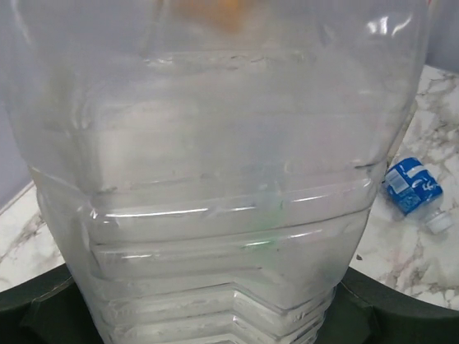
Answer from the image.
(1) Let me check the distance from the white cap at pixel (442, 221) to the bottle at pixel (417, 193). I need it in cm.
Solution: 5.3
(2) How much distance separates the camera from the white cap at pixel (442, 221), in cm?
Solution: 46.2
